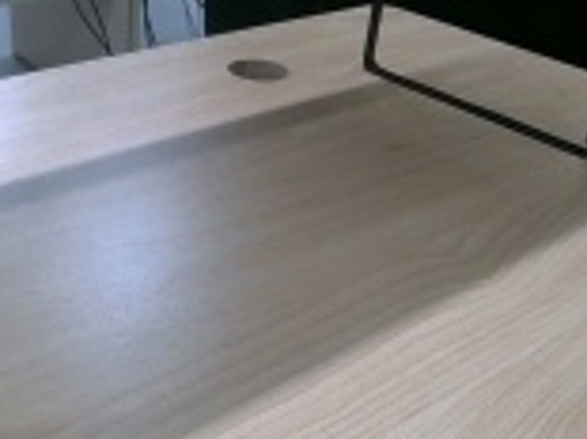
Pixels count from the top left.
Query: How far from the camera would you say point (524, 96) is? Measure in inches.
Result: approx. 30.3in
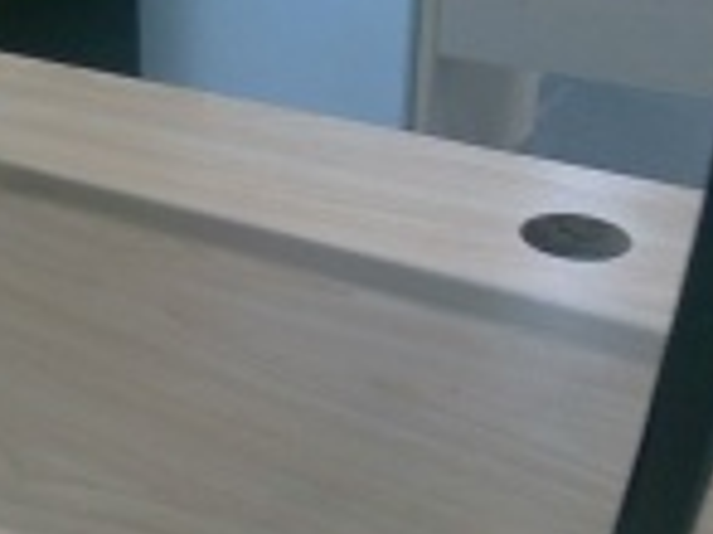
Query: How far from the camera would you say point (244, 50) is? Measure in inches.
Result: approx. 81.2in
